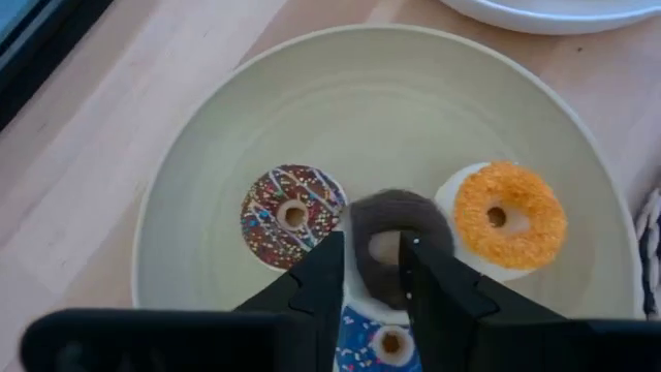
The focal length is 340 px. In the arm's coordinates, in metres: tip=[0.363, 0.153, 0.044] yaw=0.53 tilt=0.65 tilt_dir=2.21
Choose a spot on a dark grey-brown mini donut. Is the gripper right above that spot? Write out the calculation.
Dark grey-brown mini donut: at (398, 219)
Spot straight below the gripper: (364, 248)
Error right in the picture ≈ 0.013 m
Error up in the picture ≈ 0.010 m
Picture right, in the arm's axes = (cos(yaw), sin(yaw)) = (cos(0.53), sin(0.53)) = (0.863, 0.506)
Picture up, in the arm's axes = (-sin(yaw), cos(yaw)) = (-0.506, 0.863)
Move = error right * picture right + error up * picture up = 0.013 * (0.863, 0.506) + 0.010 * (-0.506, 0.863) = (0.006, 0.015) m
Target = tip + move = (0.363, 0.153) + (0.006, 0.015) = (0.369, 0.168) m
Distance to move = sqrt(0.006^2 + 0.015^2) = 0.016 m
Lined up (within 0.02 m)? 0.016 < 0.02, so yes
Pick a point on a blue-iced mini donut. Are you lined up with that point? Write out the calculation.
Blue-iced mini donut: at (381, 339)
Spot straight below the gripper: (364, 248)
Error right in the picture ≈ 0.006 m
Error up in the picture ≈ -0.031 m
Picture right, in the arm's axes = (cos(yaw), sin(yaw)) = (cos(0.53), sin(0.53)) = (0.863, 0.506)
Picture up, in the arm's axes = (-sin(yaw), cos(yaw)) = (-0.506, 0.863)
Move = error right * picture right + error up * picture up = 0.006 * (0.863, 0.506) + (-0.031) * (-0.506, 0.863) = (0.021, -0.024) m
Target = tip + move = (0.363, 0.153) + (0.021, -0.024) = (0.384, 0.129) m
Distance to move = sqrt(0.021^2 + (-0.024)^2) = 0.032 m
Lined up (within 0.02 m)? 0.032 >= 0.02, so no
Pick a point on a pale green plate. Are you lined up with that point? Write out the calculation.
Pale green plate: at (207, 134)
Spot straight below the gripper: (364, 248)
Error right in the picture ≈ -0.070 m
Error up in the picture ≈ 0.054 m
Picture right, in the arm's axes = (cos(yaw), sin(yaw)) = (cos(0.53), sin(0.53)) = (0.863, 0.506)
Picture up, in the arm's axes = (-sin(yaw), cos(yaw)) = (-0.506, 0.863)
Move = error right * picture right + error up * picture up = -0.070 * (0.863, 0.506) + 0.054 * (-0.506, 0.863) = (-0.088, 0.011) m
Target = tip + move = (0.363, 0.153) + (-0.088, 0.011) = (0.275, 0.164) m
Distance to move = sqrt((-0.088)^2 + 0.011^2) = 0.089 m
Lined up (within 0.02 m)? 0.089 >= 0.02, so no
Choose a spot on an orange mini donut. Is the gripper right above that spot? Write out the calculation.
Orange mini donut: at (508, 215)
Spot straight below the gripper: (364, 248)
Error right in the picture ≈ 0.056 m
Error up in the picture ≈ 0.013 m
Picture right, in the arm's axes = (cos(yaw), sin(yaw)) = (cos(0.53), sin(0.53)) = (0.863, 0.506)
Picture up, in the arm's axes = (-sin(yaw), cos(yaw)) = (-0.506, 0.863)
Move = error right * picture right + error up * picture up = 0.056 * (0.863, 0.506) + 0.013 * (-0.506, 0.863) = (0.042, 0.040) m
Target = tip + move = (0.363, 0.153) + (0.042, 0.040) = (0.405, 0.193) m
Distance to move = sqrt(0.042^2 + 0.040^2) = 0.058 m
Lined up (within 0.02 m)? 0.058 >= 0.02, so no
